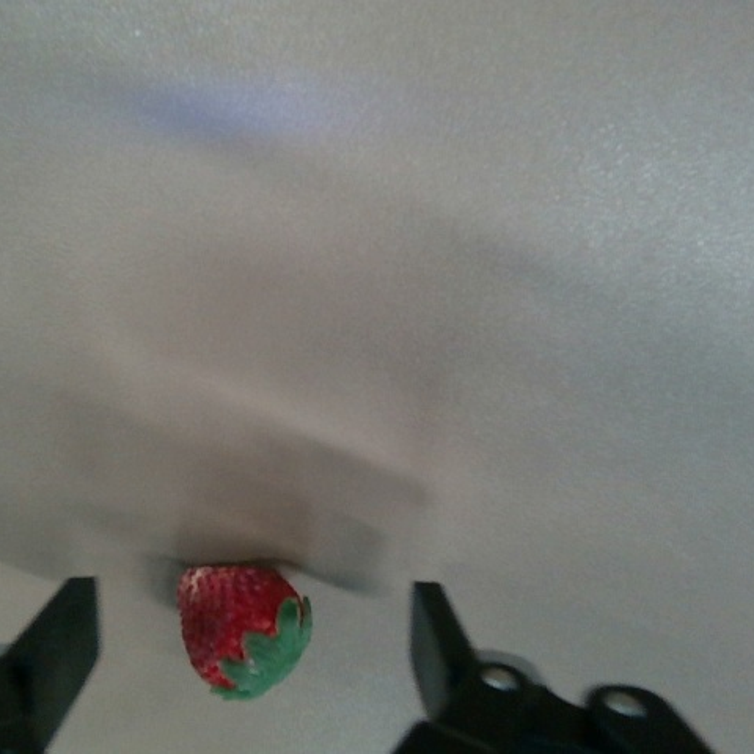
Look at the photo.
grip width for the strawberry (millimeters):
31
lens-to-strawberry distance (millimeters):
141
